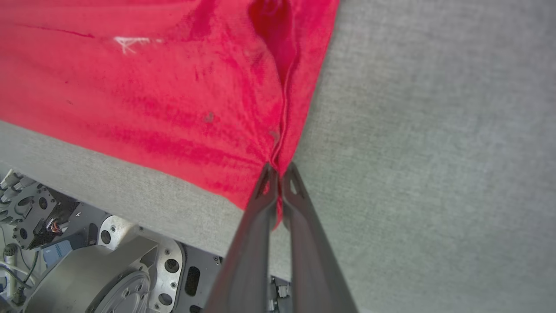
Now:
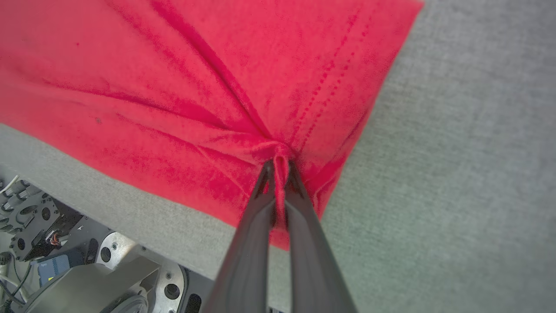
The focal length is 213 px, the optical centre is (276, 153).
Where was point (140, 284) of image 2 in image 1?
[140, 261]
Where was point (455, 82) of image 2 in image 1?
[394, 46]
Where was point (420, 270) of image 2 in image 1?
[370, 223]
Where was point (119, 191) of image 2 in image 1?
[98, 172]
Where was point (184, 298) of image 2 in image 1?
[184, 270]
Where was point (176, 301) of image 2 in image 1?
[176, 274]
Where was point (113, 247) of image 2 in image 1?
[111, 229]
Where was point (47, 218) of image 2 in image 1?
[44, 207]
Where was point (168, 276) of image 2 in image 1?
[167, 252]
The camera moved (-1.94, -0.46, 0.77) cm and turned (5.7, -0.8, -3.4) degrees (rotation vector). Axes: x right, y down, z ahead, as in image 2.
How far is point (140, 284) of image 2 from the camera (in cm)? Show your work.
Same point in image 1: (140, 261)
Lens distortion: small
Without the rotation = (140, 261) rotated by (-5.7, 0.8, 3.4) degrees = (130, 279)
Disparity in x = 130 - 140 = -10 px
Pixels from centre = 130 - 276 = -146 px
Depth = (focal length * move right - pixels from centre * move ahead) / disparity = (213 * (-1.94) - (-146) * 0.77) / (-10) = (-413.22 - (-112.42)) / (-10) = -300.8 / (-10) = 30.1 cm
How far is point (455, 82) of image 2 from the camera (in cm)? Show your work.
Same point in image 1: (394, 46)
Lens distortion: too large to triangulate
Depth ~ 8.3 cm
